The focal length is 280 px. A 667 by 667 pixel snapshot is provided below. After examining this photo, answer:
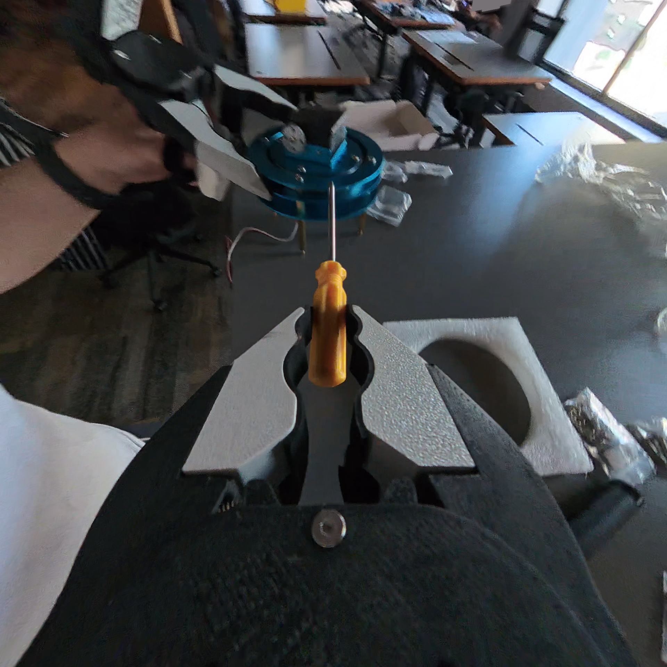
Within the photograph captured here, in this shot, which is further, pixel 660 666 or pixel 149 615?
pixel 660 666

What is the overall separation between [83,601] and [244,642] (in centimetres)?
2.9

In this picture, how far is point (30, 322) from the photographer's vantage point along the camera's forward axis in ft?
5.124

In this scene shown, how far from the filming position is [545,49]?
6.986 feet

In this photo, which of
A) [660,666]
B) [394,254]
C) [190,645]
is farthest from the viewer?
[394,254]

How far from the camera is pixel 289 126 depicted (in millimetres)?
217

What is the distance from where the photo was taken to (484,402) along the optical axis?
0.209m

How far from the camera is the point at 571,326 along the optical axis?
0.253 m

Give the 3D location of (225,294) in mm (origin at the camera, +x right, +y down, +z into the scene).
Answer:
(-672, -246, 1744)

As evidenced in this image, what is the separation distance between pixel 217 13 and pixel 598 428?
6.714 m

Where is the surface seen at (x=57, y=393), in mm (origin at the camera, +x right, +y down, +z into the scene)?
(-1338, 290, 1355)

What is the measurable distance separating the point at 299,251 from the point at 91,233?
1.485m

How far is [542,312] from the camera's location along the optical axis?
26.0cm

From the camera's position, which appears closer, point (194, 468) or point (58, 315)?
point (194, 468)

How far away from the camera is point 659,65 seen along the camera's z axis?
2.606 m

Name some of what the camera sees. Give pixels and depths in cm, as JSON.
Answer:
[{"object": "orange-handled screwdriver", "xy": [326, 335], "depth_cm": 13.3}, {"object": "blue turntable", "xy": [317, 180], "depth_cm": 22.4}]

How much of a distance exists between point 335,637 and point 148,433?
0.599 meters

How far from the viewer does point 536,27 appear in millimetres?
2162
